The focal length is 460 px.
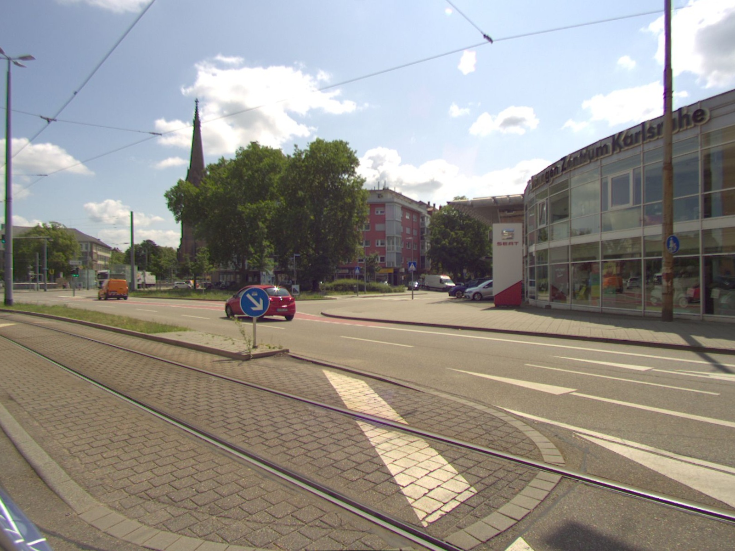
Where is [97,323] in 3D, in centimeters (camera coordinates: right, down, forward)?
(-883, 153, 1487)

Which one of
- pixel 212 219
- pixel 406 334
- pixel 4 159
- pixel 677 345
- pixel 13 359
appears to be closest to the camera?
pixel 13 359

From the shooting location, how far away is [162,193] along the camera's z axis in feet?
220

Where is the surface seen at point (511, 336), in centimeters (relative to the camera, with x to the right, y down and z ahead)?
(394, 162, 1260)

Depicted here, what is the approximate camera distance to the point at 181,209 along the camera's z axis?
217ft

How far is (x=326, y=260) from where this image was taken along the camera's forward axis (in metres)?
51.3

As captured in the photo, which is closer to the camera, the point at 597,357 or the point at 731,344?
the point at 597,357

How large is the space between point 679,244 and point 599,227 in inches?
249

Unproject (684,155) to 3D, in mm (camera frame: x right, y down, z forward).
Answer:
(11824, -4355, 17223)

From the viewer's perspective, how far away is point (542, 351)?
9680 mm

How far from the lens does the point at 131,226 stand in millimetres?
58069

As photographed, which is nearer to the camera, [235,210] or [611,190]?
[611,190]

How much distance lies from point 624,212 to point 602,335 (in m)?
8.45

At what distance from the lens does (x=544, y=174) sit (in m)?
24.0

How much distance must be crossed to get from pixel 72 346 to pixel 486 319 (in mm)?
12753

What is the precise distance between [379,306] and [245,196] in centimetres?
4511

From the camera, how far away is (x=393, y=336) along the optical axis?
40.4 ft

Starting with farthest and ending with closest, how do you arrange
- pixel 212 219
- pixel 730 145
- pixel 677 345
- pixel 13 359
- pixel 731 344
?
pixel 212 219
pixel 730 145
pixel 677 345
pixel 731 344
pixel 13 359

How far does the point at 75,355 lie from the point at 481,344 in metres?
8.56

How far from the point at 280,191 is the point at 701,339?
47.8 m

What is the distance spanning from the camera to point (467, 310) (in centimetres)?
2171

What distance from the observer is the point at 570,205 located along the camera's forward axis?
2690 cm

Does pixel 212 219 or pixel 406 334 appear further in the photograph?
pixel 212 219
